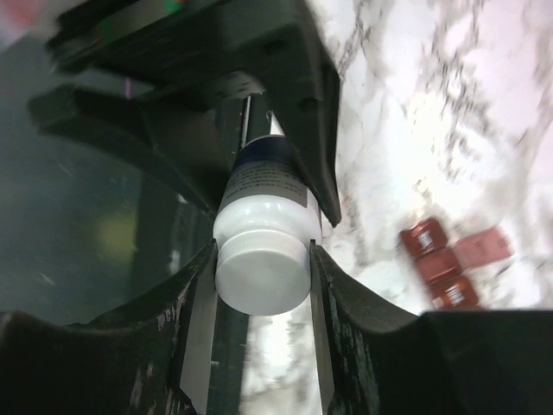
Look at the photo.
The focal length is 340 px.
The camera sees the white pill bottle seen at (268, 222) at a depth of 5.4 inches.
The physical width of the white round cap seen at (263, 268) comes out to 1.4 inches.
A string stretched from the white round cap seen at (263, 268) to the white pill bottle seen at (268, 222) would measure 0.7 inches.
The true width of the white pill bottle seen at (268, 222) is 1.8 inches.
